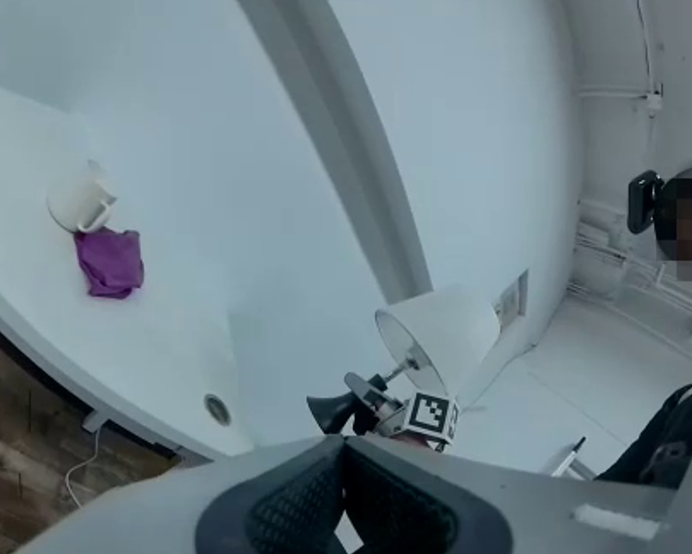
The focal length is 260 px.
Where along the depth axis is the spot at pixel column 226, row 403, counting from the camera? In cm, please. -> About 42.7 centimetres from the camera.
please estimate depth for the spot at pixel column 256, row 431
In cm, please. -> 106.1 centimetres or so.
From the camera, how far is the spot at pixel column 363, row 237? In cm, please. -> Around 96.5 centimetres.
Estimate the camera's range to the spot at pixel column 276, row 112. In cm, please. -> Roughly 68.9 centimetres.
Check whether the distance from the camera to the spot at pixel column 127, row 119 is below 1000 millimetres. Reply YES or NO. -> YES.
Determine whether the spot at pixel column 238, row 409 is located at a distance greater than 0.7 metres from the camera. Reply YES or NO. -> NO.
